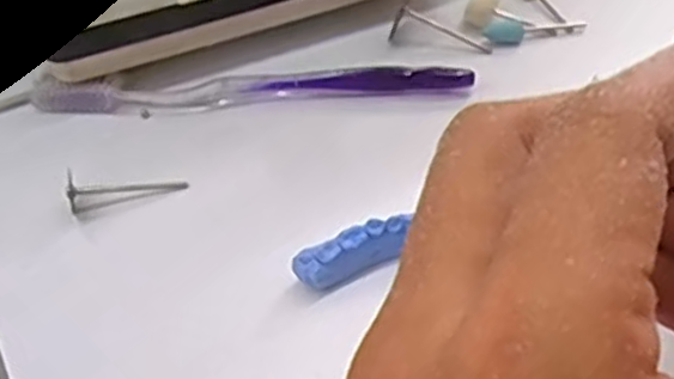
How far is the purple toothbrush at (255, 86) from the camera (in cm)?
35.2
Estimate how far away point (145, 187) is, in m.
0.310
